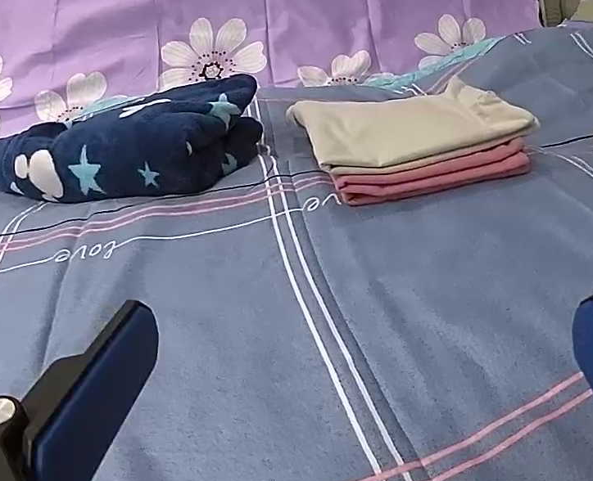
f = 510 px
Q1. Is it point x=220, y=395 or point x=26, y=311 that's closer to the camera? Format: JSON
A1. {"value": "point x=220, y=395"}

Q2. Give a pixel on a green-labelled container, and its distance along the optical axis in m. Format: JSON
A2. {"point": null, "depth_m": null}

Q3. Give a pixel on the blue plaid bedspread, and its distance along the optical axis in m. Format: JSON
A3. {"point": [376, 364], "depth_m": 0.310}

